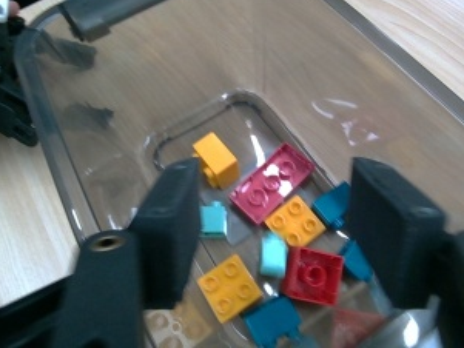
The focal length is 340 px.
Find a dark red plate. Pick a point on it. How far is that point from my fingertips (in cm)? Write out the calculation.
Where the fingertips would meet: pixel (273, 182), depth ≈ 11.2 cm
Dark red plate: pixel (272, 182), depth ≈ 25.4 cm
Ahead = object depth - fingertip depth = 25.4 - 11.2 = 14.2 cm
Right of the fingertips ≈ 1.0 cm
Down from the fingertips ≈ 0.8 cm
Distance = √(ahead² + right² + down²) = √(14.2² + 1.0² + 0.8²) = 14.3 cm
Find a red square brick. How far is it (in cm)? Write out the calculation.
Position in the image: (313, 274)
Edges: (286, 271), (339, 281)
Span in the image = √((339 - 286)² + (281 - 271)²) = 54 px
True span ≈ 3.4 cm
Depth = focal length · true span / span in the image = 340 · 3.4 / 54 = 21.4 cm
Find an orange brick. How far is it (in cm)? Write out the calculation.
Position in the image: (216, 159)
Edges: (205, 136), (229, 184)
Span in the image = √((229 - 205)² + (184 - 136)²) = 54 px
True span ≈ 4.1 cm
Depth = focal length · true span / span in the image = 340 · 4.1 / 54 = 25.8 cm
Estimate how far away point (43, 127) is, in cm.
15.4
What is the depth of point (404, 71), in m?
0.152
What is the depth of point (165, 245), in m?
0.073
